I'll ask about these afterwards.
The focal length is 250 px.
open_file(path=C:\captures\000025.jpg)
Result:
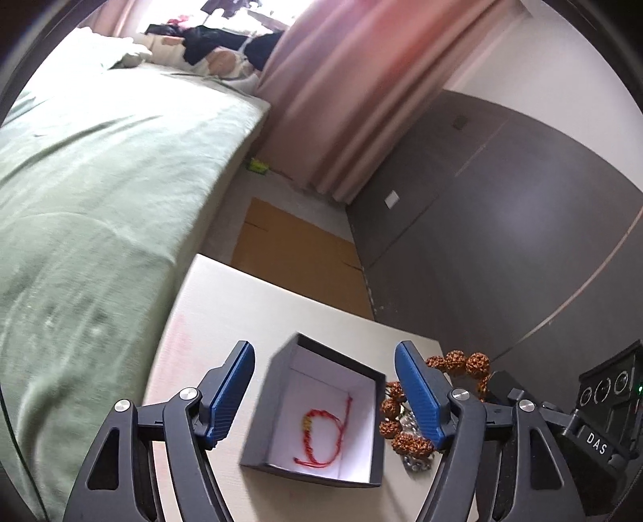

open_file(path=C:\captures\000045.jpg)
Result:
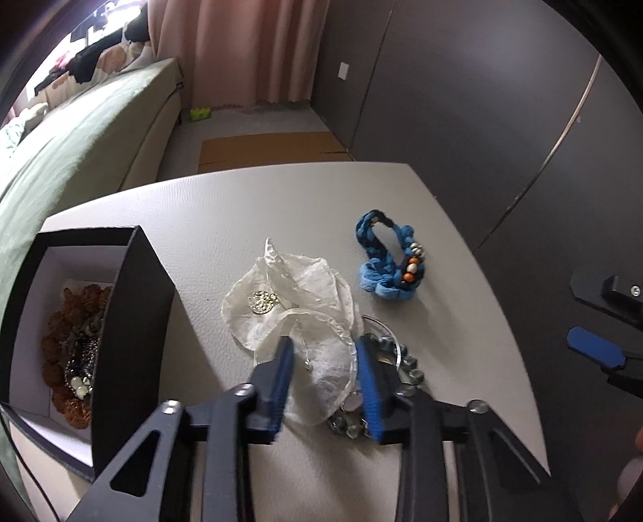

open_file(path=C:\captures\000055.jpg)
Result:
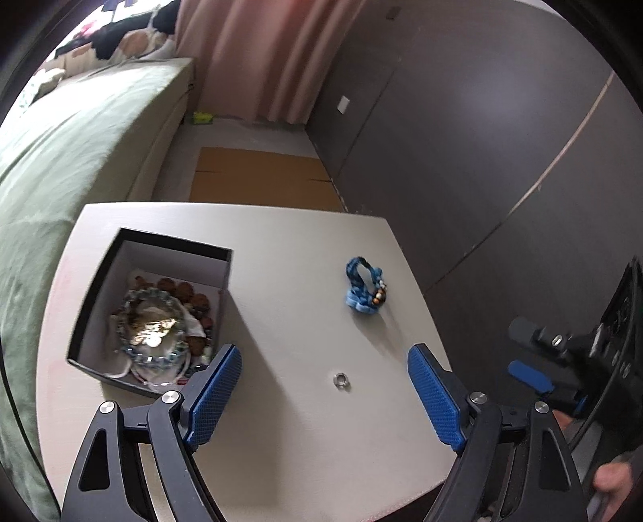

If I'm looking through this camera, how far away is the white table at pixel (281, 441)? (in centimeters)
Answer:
Around 16.4 cm.
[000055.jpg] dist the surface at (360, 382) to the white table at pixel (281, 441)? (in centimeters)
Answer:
Best guess: 9.2 cm.
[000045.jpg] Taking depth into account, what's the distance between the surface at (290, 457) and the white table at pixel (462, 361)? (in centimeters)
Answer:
They're about 12.3 cm apart.
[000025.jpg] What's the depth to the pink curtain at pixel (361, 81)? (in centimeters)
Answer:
Depth: 106.5 cm.
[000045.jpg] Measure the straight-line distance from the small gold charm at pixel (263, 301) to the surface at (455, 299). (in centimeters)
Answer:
About 13.6 cm apart.
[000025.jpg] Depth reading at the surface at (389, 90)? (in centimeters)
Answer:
112.4 cm.
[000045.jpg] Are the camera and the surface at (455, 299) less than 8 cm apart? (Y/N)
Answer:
N
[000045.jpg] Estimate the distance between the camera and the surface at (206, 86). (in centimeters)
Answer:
Roughly 97.3 cm from the viewpoint.
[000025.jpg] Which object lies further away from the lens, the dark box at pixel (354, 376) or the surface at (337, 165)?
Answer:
Looks like the surface at (337, 165).
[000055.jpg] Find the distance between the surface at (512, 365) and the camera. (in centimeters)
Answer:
I'd estimate 18.3 cm.
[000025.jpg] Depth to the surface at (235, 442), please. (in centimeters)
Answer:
Maybe 16.4 cm.
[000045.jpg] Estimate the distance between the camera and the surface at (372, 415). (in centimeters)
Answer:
7.5 cm.
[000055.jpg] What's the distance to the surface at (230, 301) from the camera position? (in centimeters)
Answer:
21.8 cm, roughly.
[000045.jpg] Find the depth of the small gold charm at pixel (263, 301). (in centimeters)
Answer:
It's about 14.4 cm away.
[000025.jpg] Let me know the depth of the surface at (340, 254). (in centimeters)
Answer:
About 135.3 cm.
